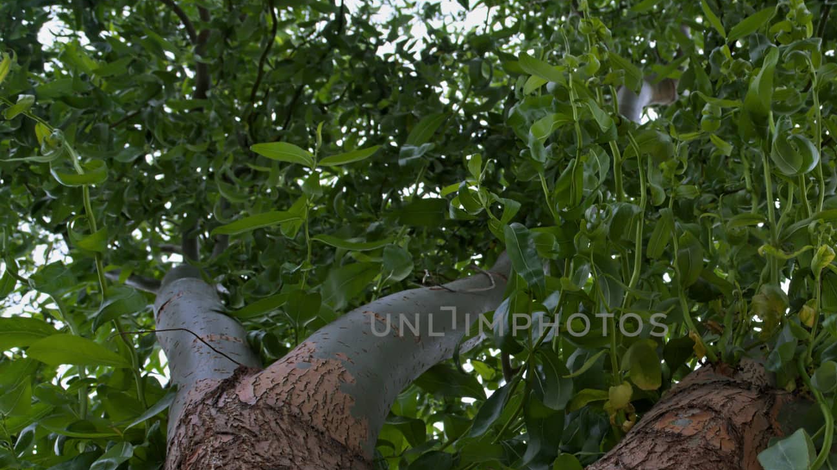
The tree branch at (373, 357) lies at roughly 6 ft from the camera.
